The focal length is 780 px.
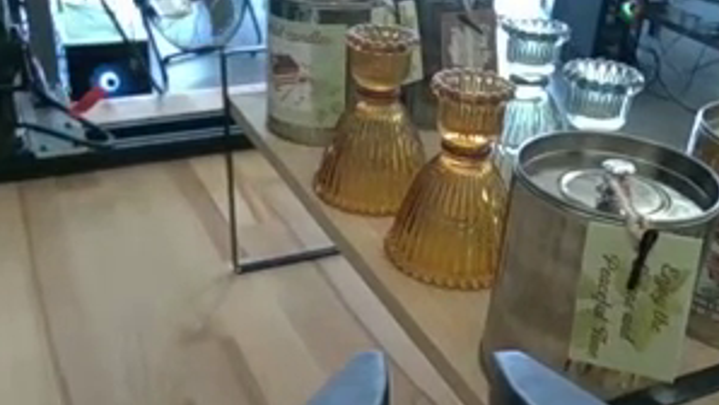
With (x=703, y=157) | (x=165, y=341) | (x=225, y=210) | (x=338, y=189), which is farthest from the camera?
(x=225, y=210)

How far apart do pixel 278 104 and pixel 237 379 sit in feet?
0.604

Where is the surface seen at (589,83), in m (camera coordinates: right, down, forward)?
(0.114, -0.058, 0.387)

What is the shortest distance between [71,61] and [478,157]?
84.48 inches

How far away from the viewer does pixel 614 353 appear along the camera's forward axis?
0.855 feet

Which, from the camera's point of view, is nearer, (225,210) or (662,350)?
(662,350)

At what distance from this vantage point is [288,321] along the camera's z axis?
1.898ft

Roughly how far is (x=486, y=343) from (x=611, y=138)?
96 mm

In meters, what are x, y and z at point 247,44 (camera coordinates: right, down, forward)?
(-0.501, -0.703, 3.588)

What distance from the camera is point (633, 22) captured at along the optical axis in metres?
3.517

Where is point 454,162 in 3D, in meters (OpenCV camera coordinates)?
(0.046, -0.018, 0.372)

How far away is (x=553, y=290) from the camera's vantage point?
0.887 feet

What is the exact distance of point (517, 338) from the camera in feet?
0.960

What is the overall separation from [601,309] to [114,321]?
0.406 m

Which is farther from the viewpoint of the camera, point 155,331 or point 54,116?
point 54,116

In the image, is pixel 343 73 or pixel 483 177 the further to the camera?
pixel 343 73

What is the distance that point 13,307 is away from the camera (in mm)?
574

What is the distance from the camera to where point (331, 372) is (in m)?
0.531

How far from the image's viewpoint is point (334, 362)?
0.539 metres

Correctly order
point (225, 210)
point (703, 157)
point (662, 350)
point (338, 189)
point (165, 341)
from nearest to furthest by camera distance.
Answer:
point (662, 350), point (703, 157), point (338, 189), point (165, 341), point (225, 210)

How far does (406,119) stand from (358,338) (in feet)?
0.649

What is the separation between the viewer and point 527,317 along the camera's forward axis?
28.4cm

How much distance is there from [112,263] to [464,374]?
1.312ft
